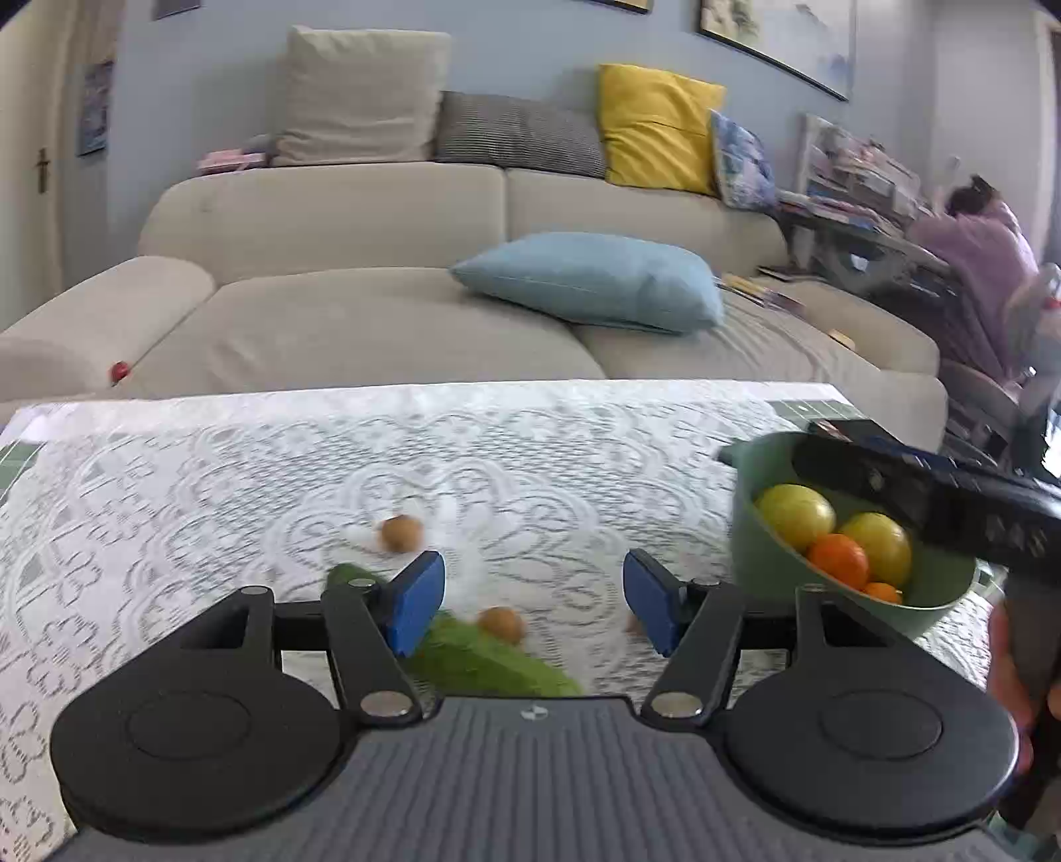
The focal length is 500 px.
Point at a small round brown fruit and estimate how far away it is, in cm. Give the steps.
Pixel: (399, 534)
Opposite edges: (380, 534), (423, 534)
Span in the image = 423 − 380 = 43 px
Physical span ≈ 2.9 cm
Distance = focal length × physical span ÷ span in the image = 500 × 2.9 ÷ 43 = 33.7 cm
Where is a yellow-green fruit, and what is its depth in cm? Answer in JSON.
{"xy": [886, 543], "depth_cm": 27.9}
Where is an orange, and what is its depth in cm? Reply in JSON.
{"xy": [837, 555], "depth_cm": 27.0}
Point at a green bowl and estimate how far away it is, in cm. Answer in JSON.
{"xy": [768, 569], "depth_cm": 24.9}
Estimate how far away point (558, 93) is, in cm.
120.3
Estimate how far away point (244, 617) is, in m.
0.081
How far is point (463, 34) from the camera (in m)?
1.041
